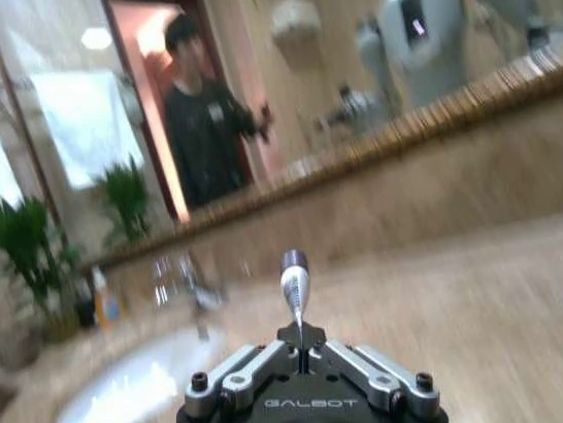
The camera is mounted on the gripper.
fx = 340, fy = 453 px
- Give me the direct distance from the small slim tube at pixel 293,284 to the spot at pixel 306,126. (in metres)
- It comes to 2.65 m.
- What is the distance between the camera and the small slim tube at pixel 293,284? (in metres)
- It's about 0.24 m away.
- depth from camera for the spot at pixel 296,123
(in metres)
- 2.73 m from the camera.
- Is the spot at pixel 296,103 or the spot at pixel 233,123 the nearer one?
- The spot at pixel 233,123, by the look of it.
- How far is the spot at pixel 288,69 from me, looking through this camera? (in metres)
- Roughly 2.77 m.
